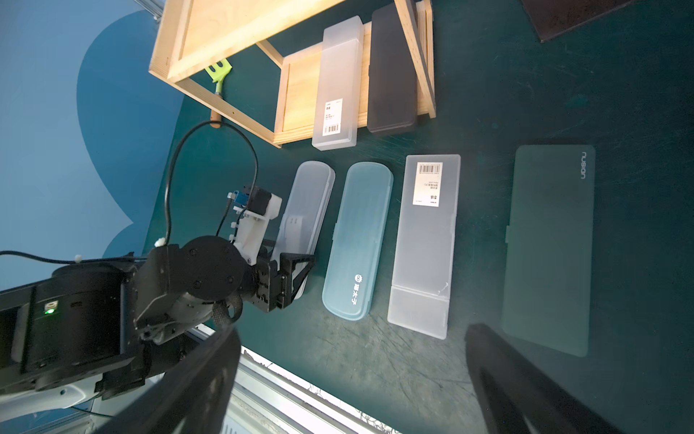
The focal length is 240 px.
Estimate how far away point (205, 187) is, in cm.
58.8
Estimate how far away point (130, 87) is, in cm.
63.8
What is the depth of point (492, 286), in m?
0.288
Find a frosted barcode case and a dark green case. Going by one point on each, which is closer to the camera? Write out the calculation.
Frosted barcode case: at (423, 268), depth: about 30.7 cm
Dark green case: at (545, 311), depth: about 24.9 cm
Comparison: 24.9 < 30.7
Closer to the camera: dark green case
